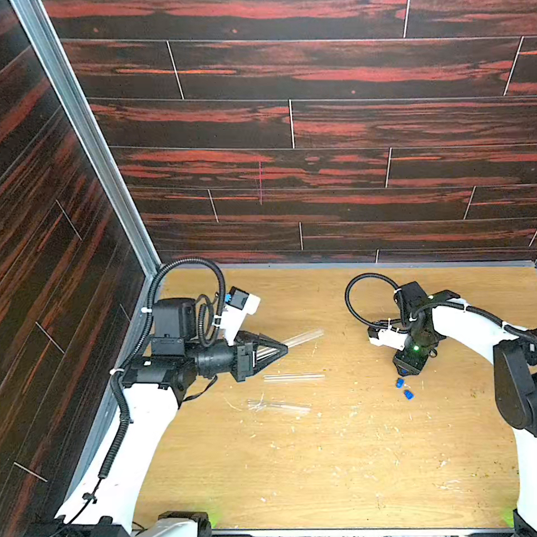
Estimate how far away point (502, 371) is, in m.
0.57
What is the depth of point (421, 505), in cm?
80.5
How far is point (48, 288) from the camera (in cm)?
80.3
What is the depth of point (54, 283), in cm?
82.2
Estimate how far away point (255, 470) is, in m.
0.85
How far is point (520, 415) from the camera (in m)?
0.57
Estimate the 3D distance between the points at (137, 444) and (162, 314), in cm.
19.8
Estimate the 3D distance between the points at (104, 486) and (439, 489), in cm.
63.7
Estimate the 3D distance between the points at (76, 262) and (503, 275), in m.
1.10
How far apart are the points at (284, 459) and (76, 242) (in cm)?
65.4
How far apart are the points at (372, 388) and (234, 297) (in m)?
0.46
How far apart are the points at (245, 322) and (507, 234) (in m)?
0.84
